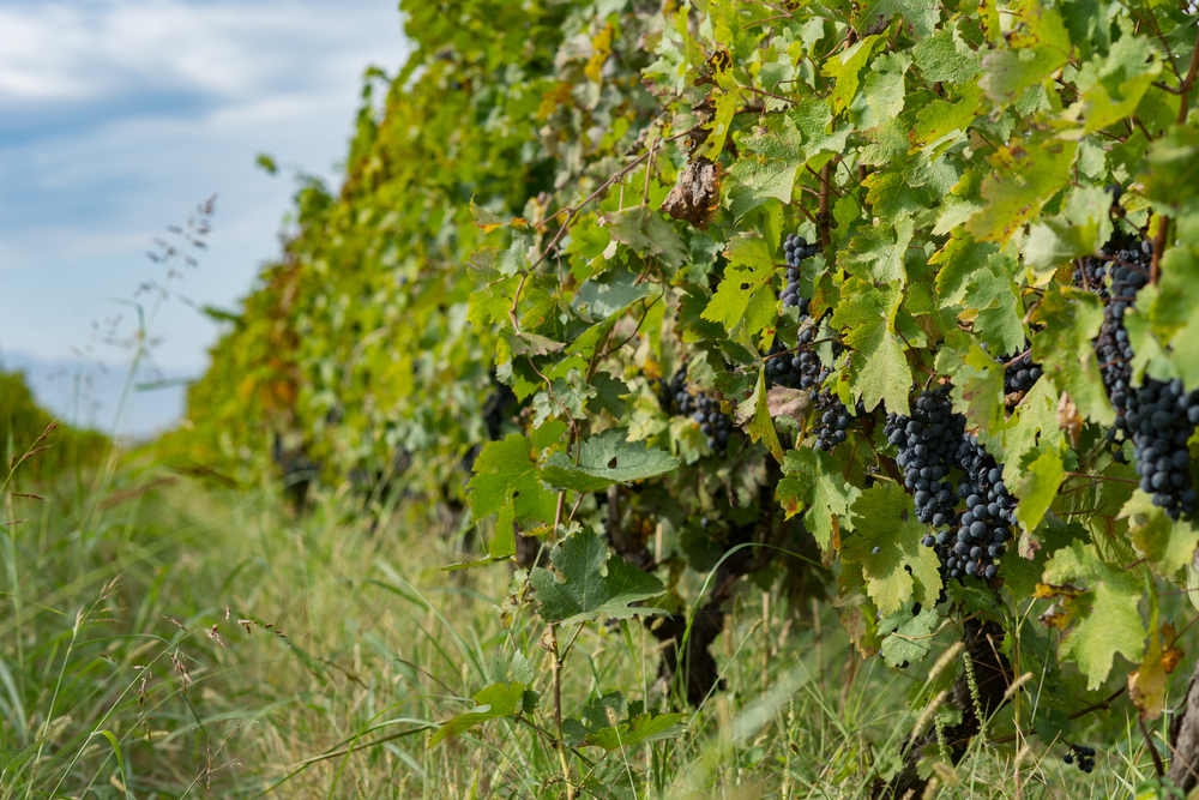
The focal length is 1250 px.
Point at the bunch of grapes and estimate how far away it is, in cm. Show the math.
Position in the image: (1114, 319)
Edges: (1112, 403), (1132, 247)
Size in the image = √((1132 − 1112)² + (403 − 247)²) = 157 px
True size ≈ 14.0 cm
Depth = focal length × true size ÷ size in the image = 1250 × 14.0 ÷ 157 = 111.5 cm
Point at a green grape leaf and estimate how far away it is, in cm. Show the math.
Position in the image: (1097, 611)
Edges: (1078, 541), (1110, 671)
Size in the image = √((1110 − 1078)² + (671 − 541)²) = 134 px
True size ≈ 12.4 cm
Depth = focal length × true size ÷ size in the image = 1250 × 12.4 ÷ 134 = 115.7 cm
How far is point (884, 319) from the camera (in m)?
1.325
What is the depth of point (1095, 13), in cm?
113.7
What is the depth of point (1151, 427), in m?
1.088
